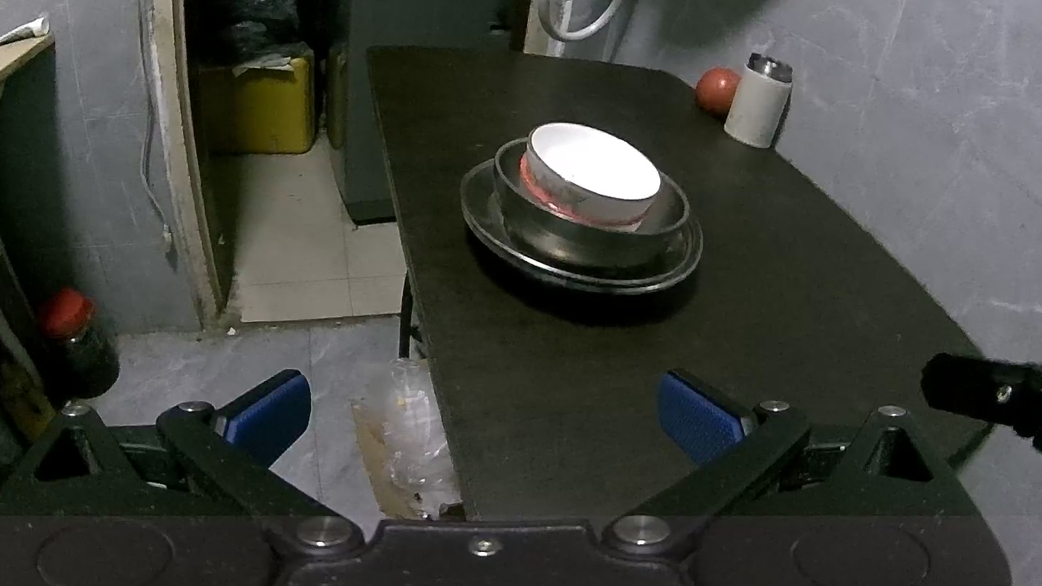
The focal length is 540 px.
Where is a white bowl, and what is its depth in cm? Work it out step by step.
Position in the image: (584, 172)
Endpoints: (525, 154), (654, 197)
Size in pixels = √((654 − 525)² + (197 − 154)²) = 136 px
Real size ≈ 8.2 cm
Depth = focal length × real size ÷ size in pixels = 540 × 8.2 ÷ 136 = 32.6 cm
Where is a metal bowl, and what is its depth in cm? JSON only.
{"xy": [604, 250], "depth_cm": 30.7}
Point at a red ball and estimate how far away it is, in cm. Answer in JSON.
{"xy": [716, 87], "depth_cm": 63.6}
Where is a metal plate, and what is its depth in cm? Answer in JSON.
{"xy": [479, 205], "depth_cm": 33.8}
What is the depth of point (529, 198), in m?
0.318
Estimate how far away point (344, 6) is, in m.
1.283
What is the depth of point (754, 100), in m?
0.583
